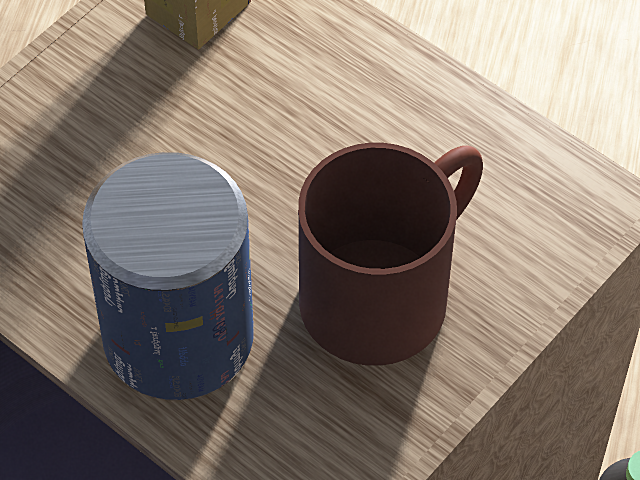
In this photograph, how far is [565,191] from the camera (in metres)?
1.020

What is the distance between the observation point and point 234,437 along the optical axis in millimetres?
942

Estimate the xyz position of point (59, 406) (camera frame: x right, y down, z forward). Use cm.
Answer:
(-14.7, 9.4, 111.3)

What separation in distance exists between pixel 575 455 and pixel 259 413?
0.297 metres

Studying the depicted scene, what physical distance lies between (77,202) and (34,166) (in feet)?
0.108

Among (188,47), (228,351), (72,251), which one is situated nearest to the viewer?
(228,351)

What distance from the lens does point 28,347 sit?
969 millimetres

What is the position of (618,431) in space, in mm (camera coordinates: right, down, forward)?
(247, 158, 1631)

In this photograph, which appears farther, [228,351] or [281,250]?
[281,250]

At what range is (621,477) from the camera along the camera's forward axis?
1.459m

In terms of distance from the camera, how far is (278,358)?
96.6 cm

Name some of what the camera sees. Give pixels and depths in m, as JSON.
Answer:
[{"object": "can", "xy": [171, 274], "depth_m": 0.862}]

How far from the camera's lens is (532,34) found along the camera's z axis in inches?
73.19

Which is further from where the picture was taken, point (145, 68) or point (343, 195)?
point (145, 68)

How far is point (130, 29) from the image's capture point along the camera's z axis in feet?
3.535

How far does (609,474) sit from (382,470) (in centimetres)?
57.9

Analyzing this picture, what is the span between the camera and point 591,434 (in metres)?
1.182
